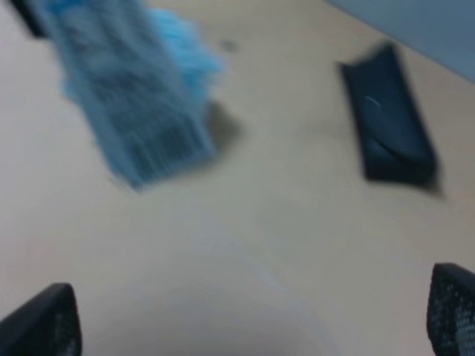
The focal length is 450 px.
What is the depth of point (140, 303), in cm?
39.1
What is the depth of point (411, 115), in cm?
46.6
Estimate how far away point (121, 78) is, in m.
0.166
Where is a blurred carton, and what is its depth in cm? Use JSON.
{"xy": [133, 96], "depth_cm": 16.9}
